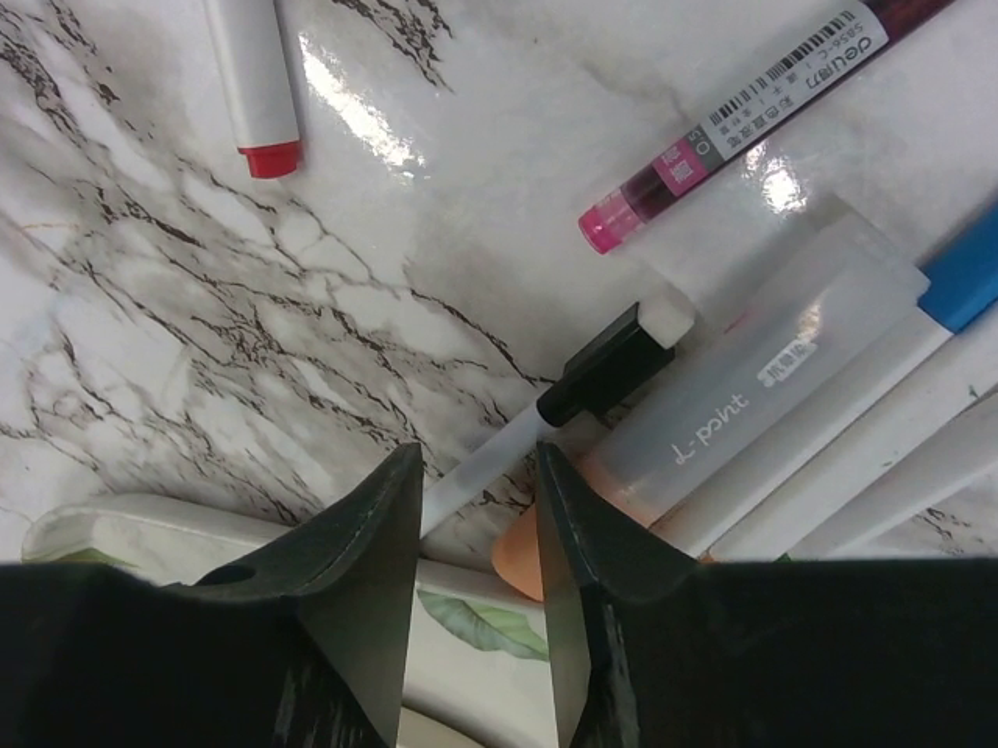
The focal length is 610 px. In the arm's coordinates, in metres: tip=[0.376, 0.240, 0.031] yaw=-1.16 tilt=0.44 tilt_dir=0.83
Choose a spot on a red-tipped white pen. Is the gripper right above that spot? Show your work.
Red-tipped white pen: pixel (256, 95)
Going straight down, the gripper lands at: (489, 429)
Error right in the image ≈ -0.043 m
Error up in the image ≈ 0.081 m
Image right, in the arm's axes = (cos(yaw), sin(yaw)) = (cos(-1.16), sin(-1.16)) = (0.399, -0.917)
Image up, in the arm's axes = (-sin(yaw), cos(yaw)) = (0.917, 0.399)
Move = error right × image right + error up × image up = -0.043 × (0.399, -0.917) + 0.081 × (0.917, 0.399) = (0.057, 0.072) m
New position = tip + move = (0.376, 0.240) + (0.057, 0.072) = (0.433, 0.312) m
Distance to move = √(0.057² + 0.072²) = 0.092 m
Lined up (within 0.02 m)? 0.092 ≥ 0.02, so no
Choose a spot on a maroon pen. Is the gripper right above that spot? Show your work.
Maroon pen: pixel (749, 117)
Going straight down, the gripper lands at: (489, 429)
Error right in the image ≈ 0.051 m
Error up in the image ≈ 0.077 m
Image right, in the arm's axes = (cos(yaw), sin(yaw)) = (cos(-1.16), sin(-1.16)) = (0.399, -0.917)
Image up, in the arm's axes = (-sin(yaw), cos(yaw)) = (0.917, 0.399)
Move = error right × image right + error up × image up = 0.051 × (0.399, -0.917) + 0.077 × (0.917, 0.399) = (0.091, -0.016) m
New position = tip + move = (0.376, 0.240) + (0.091, -0.016) = (0.467, 0.224) m
Distance to move = √(0.091² + (-0.016)²) = 0.092 m
Lined up (within 0.02 m)? 0.092 ≥ 0.02, so no
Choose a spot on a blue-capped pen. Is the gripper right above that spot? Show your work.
Blue-capped pen: pixel (967, 268)
Going straight down, the gripper lands at: (489, 429)
Error right in the image ≈ 0.093 m
Error up in the image ≈ 0.052 m
Image right, in the arm's axes = (cos(yaw), sin(yaw)) = (cos(-1.16), sin(-1.16)) = (0.399, -0.917)
Image up, in the arm's axes = (-sin(yaw), cos(yaw)) = (0.917, 0.399)
Move = error right × image right + error up × image up = 0.093 × (0.399, -0.917) + 0.052 × (0.917, 0.399) = (0.085, -0.065) m
New position = tip + move = (0.376, 0.240) + (0.085, -0.065) = (0.461, 0.175) m
Distance to move = √(0.085² + (-0.065)²) = 0.107 m
Lined up (within 0.02 m)? 0.107 ≥ 0.02, so no
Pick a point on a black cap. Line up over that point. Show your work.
Black cap: pixel (616, 362)
Going straight down, the gripper lands at: (489, 429)
Error right in the image ≈ 0.031 m
Error up in the image ≈ 0.028 m
Image right, in the arm's axes = (cos(yaw), sin(yaw)) = (cos(-1.16), sin(-1.16)) = (0.399, -0.917)
Image up, in the arm's axes = (-sin(yaw), cos(yaw)) = (0.917, 0.399)
Move = error right × image right + error up × image up = 0.031 × (0.399, -0.917) + 0.028 × (0.917, 0.399) = (0.038, -0.017) m
New position = tip + move = (0.376, 0.240) + (0.038, -0.017) = (0.414, 0.223) m
Distance to move = √(0.038² + (-0.017)²) = 0.042 m
Already lined up (within 0.02 m)? 0.042 ≥ 0.02, so no
